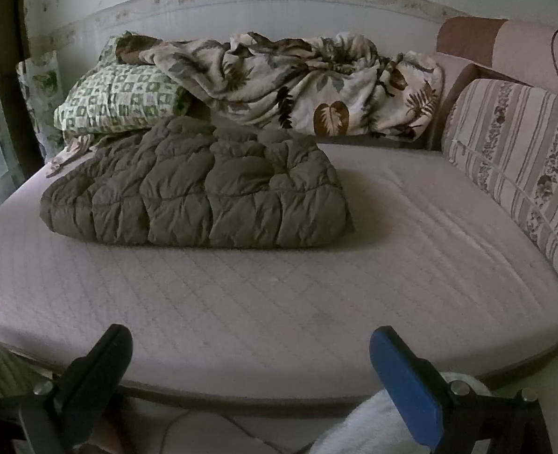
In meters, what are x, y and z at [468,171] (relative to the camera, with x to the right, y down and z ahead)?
(0.580, -0.172, 0.723)

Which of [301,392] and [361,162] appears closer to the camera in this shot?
[301,392]

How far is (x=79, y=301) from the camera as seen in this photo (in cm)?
31.5

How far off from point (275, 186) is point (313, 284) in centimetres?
14.8

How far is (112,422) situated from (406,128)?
1083mm

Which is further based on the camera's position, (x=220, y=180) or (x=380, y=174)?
(x=380, y=174)

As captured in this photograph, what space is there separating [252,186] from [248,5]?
3.074 ft

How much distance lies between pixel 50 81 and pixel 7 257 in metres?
0.92

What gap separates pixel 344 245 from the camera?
441 millimetres

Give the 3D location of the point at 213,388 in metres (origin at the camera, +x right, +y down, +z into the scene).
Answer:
(-0.068, 0.176, 0.271)

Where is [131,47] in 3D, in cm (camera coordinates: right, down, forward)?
(-50.6, -65.7, 78.2)

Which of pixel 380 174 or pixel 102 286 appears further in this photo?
pixel 380 174

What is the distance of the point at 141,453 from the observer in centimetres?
36.7

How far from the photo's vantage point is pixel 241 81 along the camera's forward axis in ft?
2.65

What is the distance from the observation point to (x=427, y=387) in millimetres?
69

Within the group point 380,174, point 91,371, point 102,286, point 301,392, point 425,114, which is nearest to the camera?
point 91,371

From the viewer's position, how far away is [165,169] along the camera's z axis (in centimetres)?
39.6

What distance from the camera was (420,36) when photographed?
0.92 meters

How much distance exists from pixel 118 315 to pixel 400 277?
0.39 m

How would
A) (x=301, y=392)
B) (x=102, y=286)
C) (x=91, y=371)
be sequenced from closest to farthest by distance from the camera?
1. (x=91, y=371)
2. (x=301, y=392)
3. (x=102, y=286)

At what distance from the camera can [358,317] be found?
32.7 centimetres

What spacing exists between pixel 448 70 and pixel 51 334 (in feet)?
4.14

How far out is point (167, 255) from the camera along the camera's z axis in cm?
40.9
